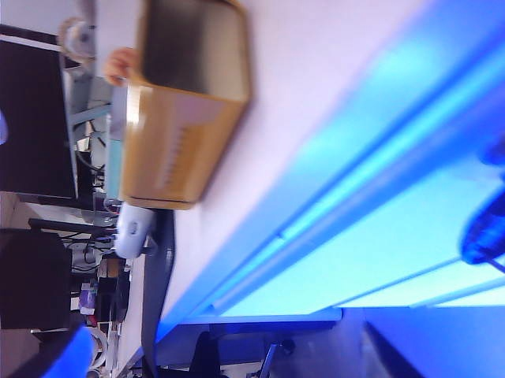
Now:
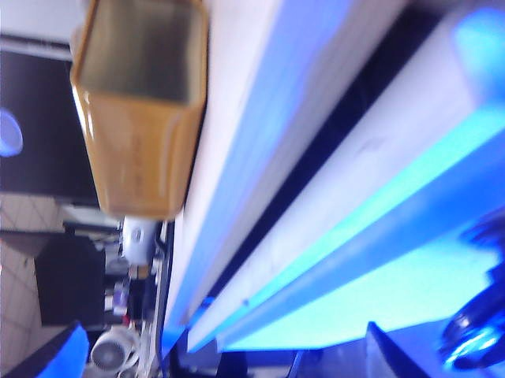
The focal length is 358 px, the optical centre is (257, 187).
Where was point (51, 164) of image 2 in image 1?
[27, 156]
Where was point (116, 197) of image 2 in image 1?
[146, 184]
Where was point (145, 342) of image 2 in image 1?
[113, 344]
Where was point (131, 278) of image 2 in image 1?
[100, 277]
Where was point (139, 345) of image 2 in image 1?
[106, 347]
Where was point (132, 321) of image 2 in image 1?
[98, 322]
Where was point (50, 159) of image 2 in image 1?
[26, 151]
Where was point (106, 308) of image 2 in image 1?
[72, 308]
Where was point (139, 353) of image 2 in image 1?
[106, 355]
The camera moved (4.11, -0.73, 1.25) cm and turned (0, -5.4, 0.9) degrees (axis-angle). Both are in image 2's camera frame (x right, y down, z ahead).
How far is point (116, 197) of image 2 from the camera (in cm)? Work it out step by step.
Match in image 1: (146, 184)
Lens distortion: small
Without the rotation = (146, 184) rotated by (0, 5.4, -0.9) degrees = (182, 186)
Parallax in x = 182 - 116 = 66 px
Pixels from centre = 182 - 257 = -75 px
Depth = (focal length * move right - pixels from centre * move ahead) / parallax = (358 * 4.11 - (-75) * 1.25) / 66 = (1471.38 - (-93.75)) / 66 = 1565.13 / 66 = 23.7 cm
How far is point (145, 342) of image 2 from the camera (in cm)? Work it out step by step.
Match in image 1: (113, 344)
Lens distortion: small
Without the rotation = (113, 344) rotated by (0, 5.4, -0.9) degrees = (153, 341)
Parallax in x = 153 - 145 = 8 px, too small to triangulate
Depth ≈ 209.0 cm
